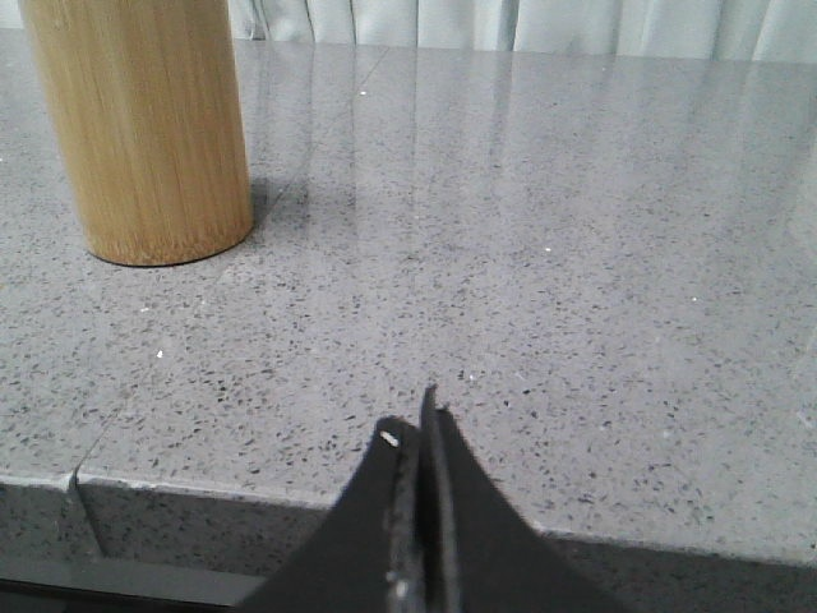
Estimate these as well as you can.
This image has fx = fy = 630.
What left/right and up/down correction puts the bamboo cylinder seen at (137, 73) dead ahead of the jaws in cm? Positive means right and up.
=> (-11, +6)
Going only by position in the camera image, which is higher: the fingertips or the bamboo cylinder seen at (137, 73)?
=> the bamboo cylinder seen at (137, 73)
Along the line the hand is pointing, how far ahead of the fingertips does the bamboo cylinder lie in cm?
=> 16
